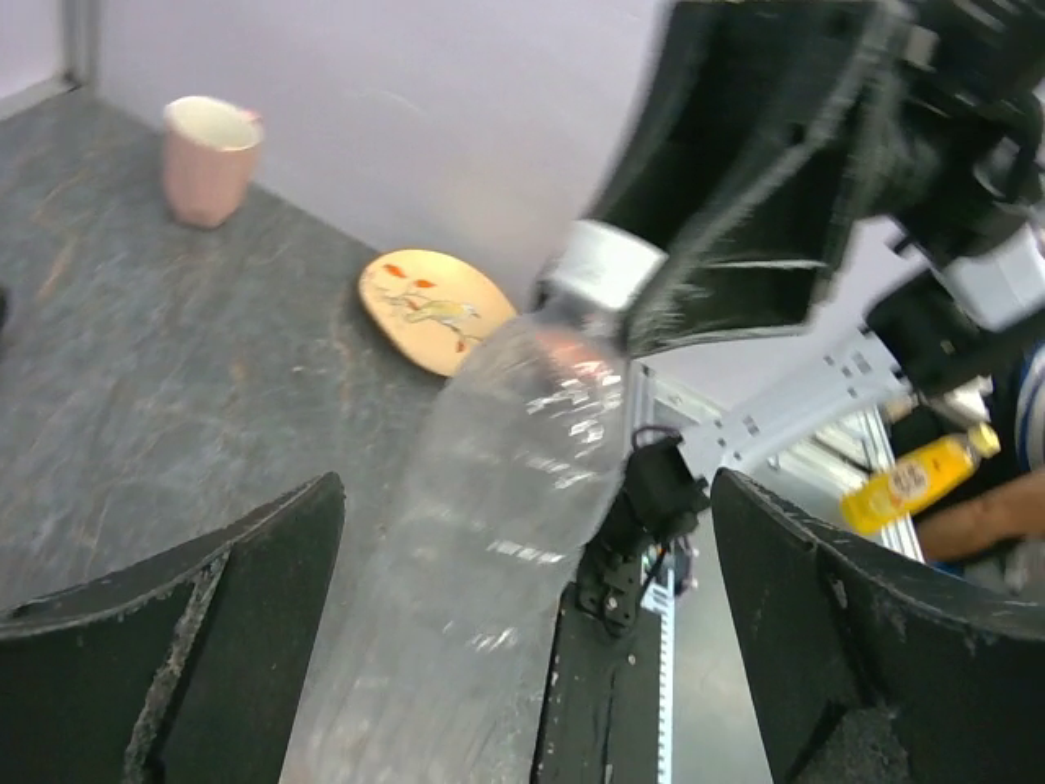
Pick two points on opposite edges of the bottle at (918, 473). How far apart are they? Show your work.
Physical size ≈ 6.9 cm
Edge pixels: (906, 454), (935, 500)
Size in the image = √((935 − 906)² + (500 − 454)²) = 54 px
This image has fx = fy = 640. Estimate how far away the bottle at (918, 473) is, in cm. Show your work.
Depth = focal length × physical size / size in the image = 640 × 6.9 / 54 = 81.8 cm
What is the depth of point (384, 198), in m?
0.81
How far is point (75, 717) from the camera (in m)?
0.06
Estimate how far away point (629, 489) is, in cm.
61.2
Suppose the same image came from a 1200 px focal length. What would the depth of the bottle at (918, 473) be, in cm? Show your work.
Depth = focal length × physical size / size in the image = 1200 × 6.9 / 54 = 153.3 cm
